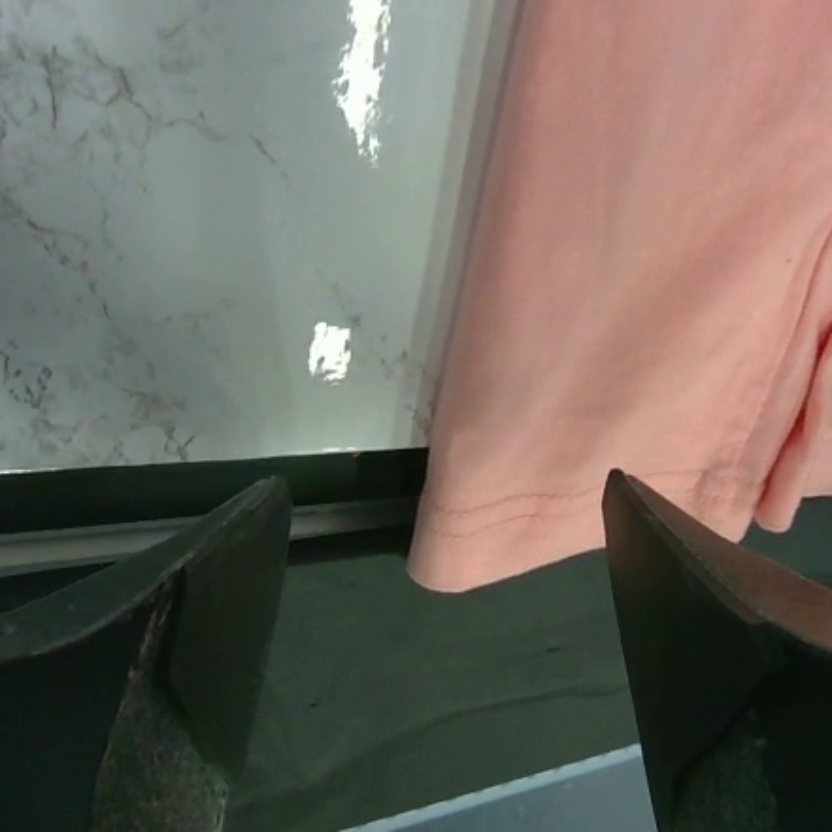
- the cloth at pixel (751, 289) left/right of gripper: right
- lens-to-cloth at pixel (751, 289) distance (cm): 18.6
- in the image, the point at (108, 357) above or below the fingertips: above
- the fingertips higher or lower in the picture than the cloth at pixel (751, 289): lower
